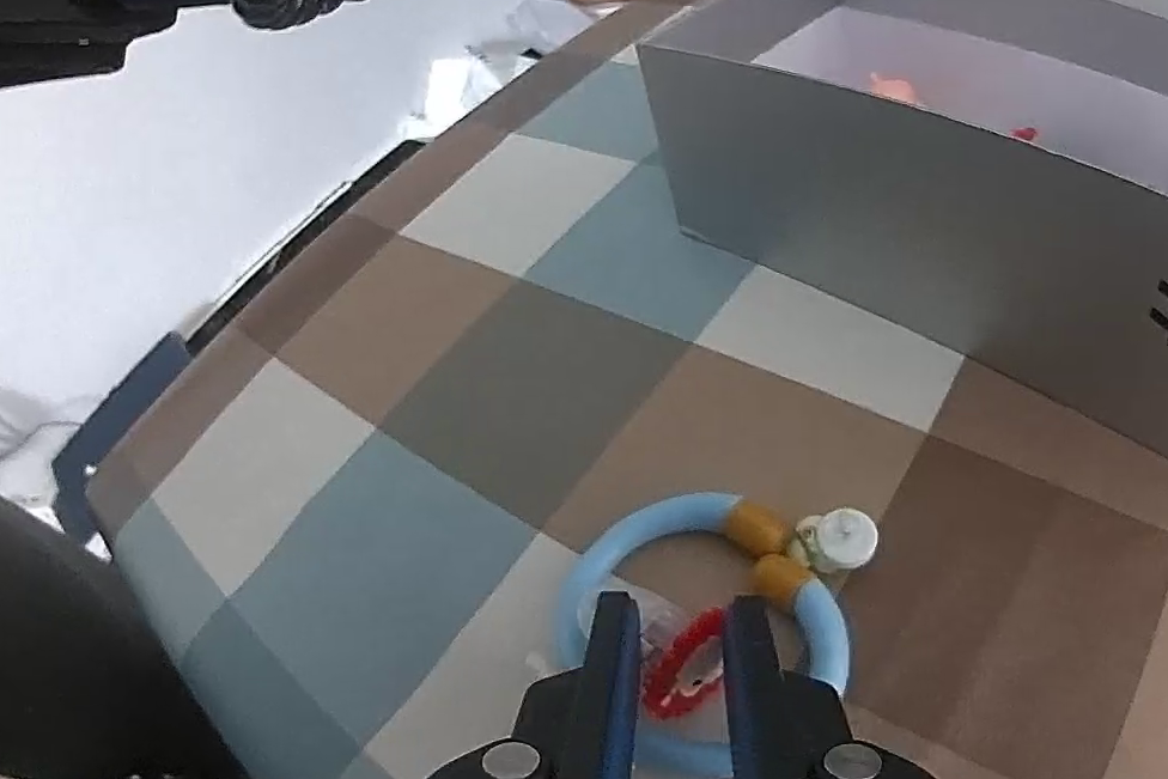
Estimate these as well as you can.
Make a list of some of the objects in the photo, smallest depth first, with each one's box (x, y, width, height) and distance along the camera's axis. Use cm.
red bracelet: [641, 608, 84, 112]; 13.0 cm
light blue ring: [554, 493, 297, 286]; 13.2 cm

